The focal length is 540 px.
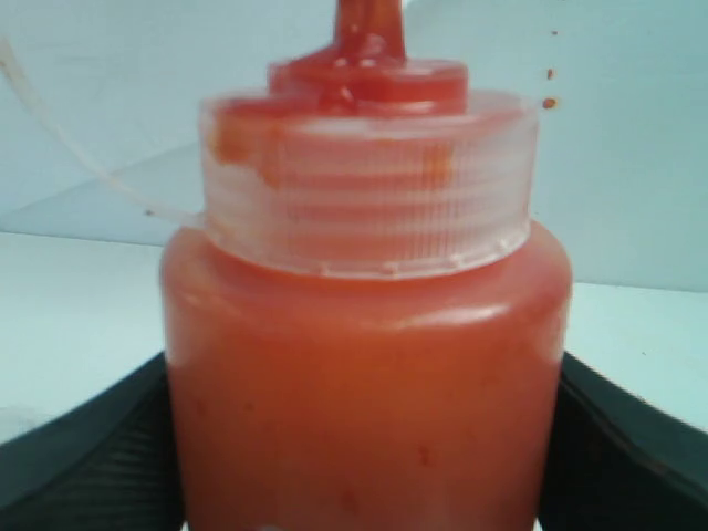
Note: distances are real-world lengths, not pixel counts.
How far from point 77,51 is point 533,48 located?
0.321 metres

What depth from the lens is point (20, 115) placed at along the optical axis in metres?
0.434

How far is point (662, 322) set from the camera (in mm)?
388

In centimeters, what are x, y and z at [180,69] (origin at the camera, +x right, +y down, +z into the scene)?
(-12.2, -12.4, 38.8)

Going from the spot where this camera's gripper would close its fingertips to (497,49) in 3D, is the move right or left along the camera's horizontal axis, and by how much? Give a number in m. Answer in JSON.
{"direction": "right", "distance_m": 0.094}

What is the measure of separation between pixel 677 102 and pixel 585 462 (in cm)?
35.7

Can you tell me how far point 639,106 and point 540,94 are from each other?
0.216 feet

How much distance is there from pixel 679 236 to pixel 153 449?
425mm

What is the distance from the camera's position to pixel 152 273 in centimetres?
43.2

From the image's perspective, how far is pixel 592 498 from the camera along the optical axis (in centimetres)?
8.4

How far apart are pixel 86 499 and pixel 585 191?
1.312 feet

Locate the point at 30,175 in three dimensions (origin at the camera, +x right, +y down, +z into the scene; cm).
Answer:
(-27.2, -5.7, 46.2)

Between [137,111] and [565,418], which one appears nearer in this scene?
[565,418]

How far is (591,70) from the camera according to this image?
367 mm

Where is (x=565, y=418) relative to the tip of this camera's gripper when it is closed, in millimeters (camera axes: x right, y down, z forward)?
(34, -4, -28)

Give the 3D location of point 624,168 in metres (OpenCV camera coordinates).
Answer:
(0.194, -0.054, 0.394)

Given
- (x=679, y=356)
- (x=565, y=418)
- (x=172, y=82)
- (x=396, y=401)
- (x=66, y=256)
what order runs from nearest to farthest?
(x=396, y=401), (x=565, y=418), (x=679, y=356), (x=172, y=82), (x=66, y=256)

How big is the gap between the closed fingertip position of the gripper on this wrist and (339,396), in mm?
51

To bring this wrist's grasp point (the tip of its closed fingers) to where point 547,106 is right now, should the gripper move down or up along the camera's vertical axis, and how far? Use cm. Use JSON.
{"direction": "up", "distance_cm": 12.9}

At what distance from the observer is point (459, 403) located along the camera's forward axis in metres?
0.074

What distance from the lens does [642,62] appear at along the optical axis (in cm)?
35.9

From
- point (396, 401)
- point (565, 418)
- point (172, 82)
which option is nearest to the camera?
point (396, 401)

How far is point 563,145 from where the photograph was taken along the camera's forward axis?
394 millimetres

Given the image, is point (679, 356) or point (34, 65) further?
point (34, 65)

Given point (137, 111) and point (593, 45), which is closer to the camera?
point (593, 45)

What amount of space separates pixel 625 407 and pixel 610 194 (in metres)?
0.356

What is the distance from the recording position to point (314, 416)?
72 millimetres
